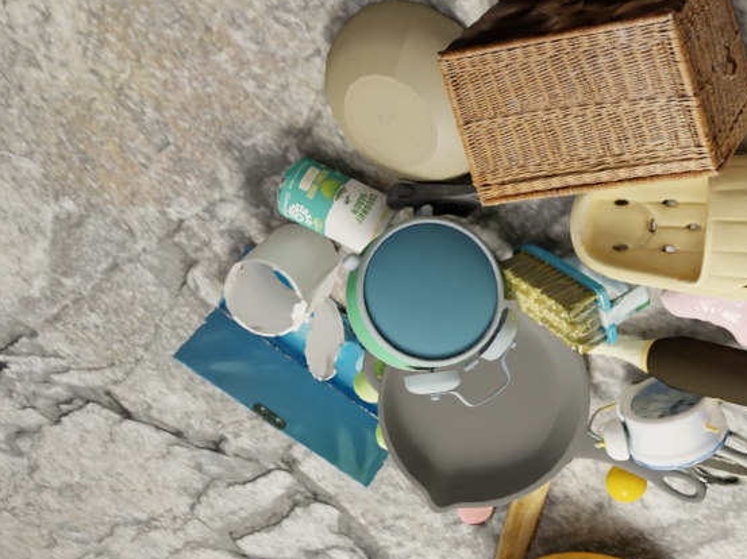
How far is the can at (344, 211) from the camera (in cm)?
107.2
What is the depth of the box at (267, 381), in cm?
120.0
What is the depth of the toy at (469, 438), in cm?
115.8
